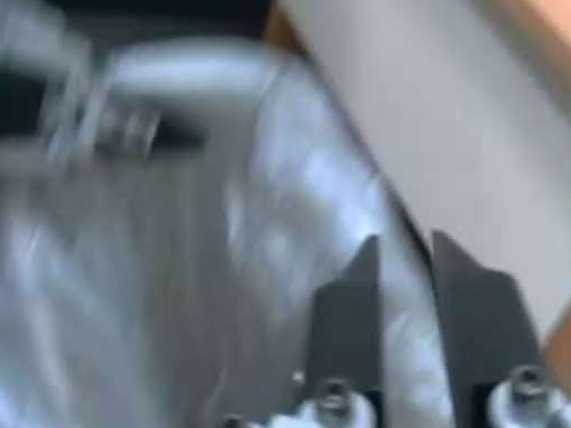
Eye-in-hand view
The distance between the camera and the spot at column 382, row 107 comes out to 44 cm.
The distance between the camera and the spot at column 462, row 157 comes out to 37 cm.
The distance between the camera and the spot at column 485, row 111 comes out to 35 cm.
